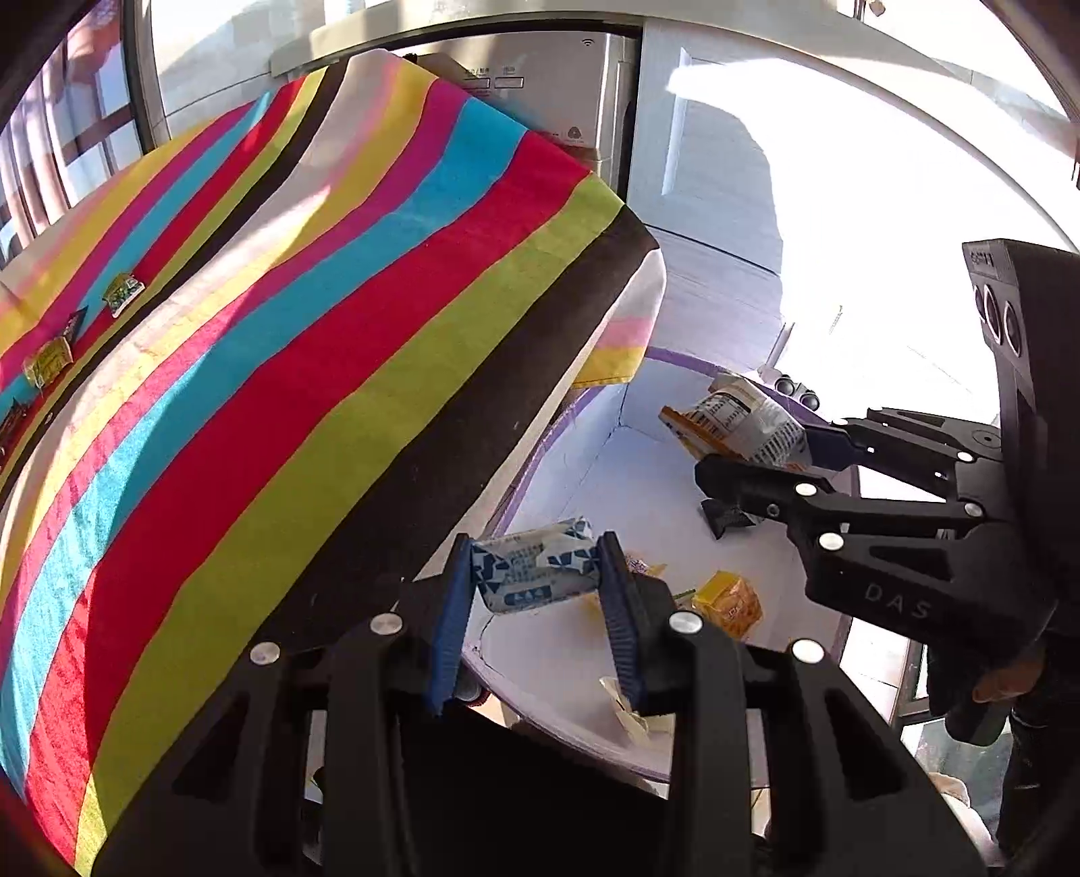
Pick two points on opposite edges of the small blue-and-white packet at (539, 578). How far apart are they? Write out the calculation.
Actual span: about 2.2 cm
Edges: (529, 530), (545, 605)
Span in pixels = sqrt((545 - 529)^2 + (605 - 530)^2) = 77 px
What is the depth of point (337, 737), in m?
0.05
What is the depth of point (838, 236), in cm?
29.1
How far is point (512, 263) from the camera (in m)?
0.24
